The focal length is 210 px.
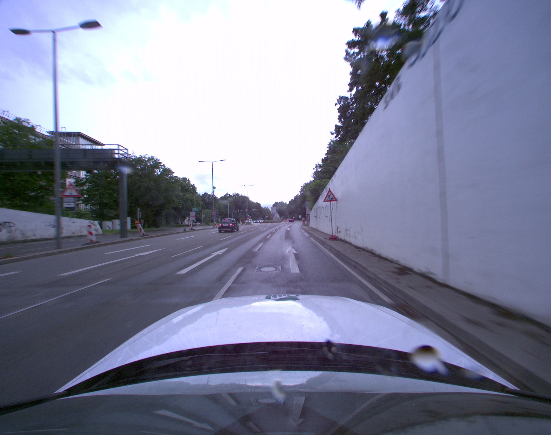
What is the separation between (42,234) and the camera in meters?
20.8

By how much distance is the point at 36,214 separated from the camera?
20399 millimetres

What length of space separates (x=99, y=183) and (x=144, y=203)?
13.9 metres

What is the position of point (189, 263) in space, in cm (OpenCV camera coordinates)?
(-304, 159, 696)

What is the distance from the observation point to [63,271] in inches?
243

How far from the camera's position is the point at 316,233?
16173mm

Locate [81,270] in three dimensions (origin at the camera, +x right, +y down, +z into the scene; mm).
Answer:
(-5993, 1617, 6254)

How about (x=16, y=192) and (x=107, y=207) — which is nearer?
(x=16, y=192)

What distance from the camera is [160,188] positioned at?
39.2 m

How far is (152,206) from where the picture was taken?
131 ft

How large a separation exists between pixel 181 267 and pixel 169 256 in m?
2.24

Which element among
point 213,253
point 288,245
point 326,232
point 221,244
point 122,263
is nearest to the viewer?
point 122,263

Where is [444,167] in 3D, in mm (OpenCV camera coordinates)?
(3144, -913, 3916)

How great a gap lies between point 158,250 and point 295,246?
21.8 feet

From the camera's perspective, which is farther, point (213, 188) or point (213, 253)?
point (213, 188)

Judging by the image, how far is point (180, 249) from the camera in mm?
10193

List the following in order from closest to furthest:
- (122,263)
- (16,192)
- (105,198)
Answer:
(122,263)
(16,192)
(105,198)

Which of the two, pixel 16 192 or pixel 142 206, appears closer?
pixel 16 192

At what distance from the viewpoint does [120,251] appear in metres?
9.57

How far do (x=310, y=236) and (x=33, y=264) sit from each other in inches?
548

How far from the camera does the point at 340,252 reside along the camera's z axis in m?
7.94

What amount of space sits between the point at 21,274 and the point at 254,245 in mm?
7968

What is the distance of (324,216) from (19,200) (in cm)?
3042
